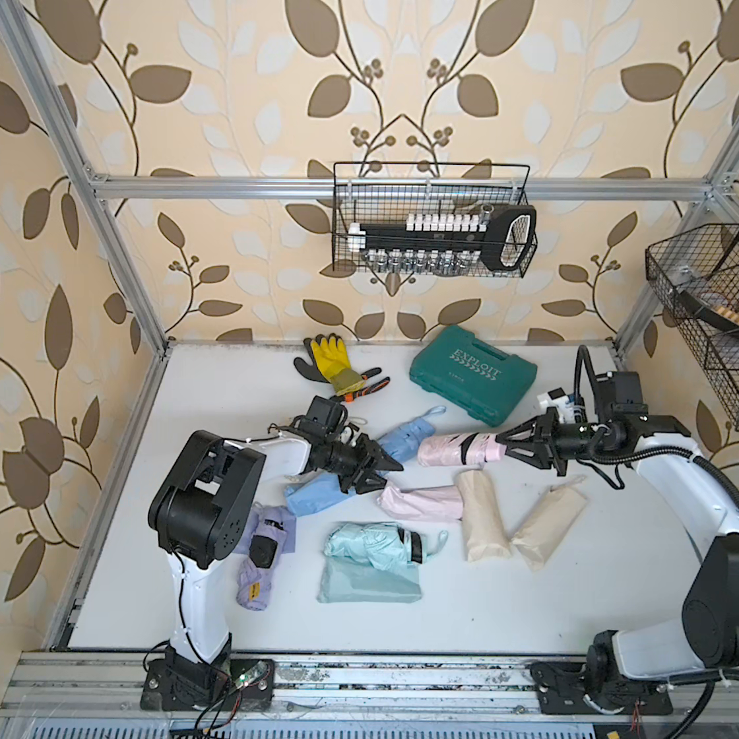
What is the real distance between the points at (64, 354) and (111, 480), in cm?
29.7
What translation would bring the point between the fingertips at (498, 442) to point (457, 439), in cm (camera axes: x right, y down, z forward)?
-6.2, -0.1, 3.8
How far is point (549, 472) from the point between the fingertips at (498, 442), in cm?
9.4
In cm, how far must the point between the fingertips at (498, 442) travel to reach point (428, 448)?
12.5
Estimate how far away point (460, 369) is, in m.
1.115
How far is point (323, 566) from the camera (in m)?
0.869
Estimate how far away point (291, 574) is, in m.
0.883
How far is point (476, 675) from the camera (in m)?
0.767
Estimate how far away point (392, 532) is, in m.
0.867
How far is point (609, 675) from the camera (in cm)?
66.4
